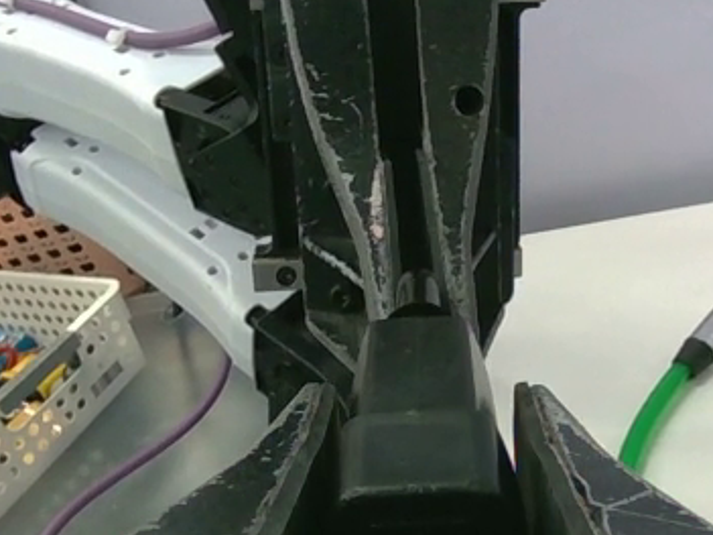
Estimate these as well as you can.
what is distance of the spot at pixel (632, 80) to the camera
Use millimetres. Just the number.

686

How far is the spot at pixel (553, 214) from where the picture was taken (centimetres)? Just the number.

76.9

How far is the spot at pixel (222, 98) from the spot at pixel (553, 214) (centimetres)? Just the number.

45.3

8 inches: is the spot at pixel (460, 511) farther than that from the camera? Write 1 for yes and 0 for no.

0

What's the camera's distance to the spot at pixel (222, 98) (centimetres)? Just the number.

38.0

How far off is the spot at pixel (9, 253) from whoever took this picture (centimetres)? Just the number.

85.2

